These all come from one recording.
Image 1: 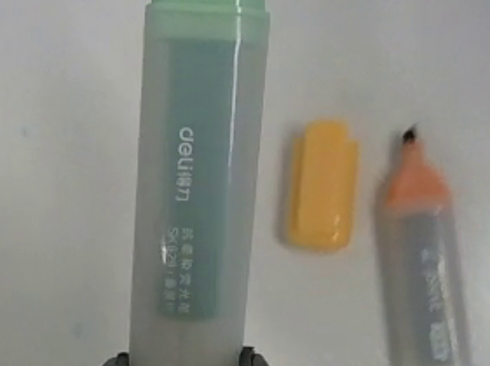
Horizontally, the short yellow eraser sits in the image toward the right.
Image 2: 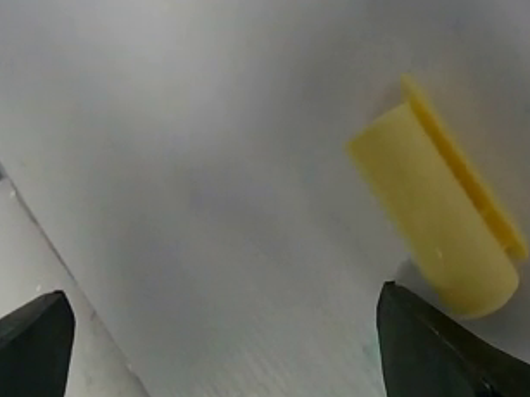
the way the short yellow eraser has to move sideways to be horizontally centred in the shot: left.
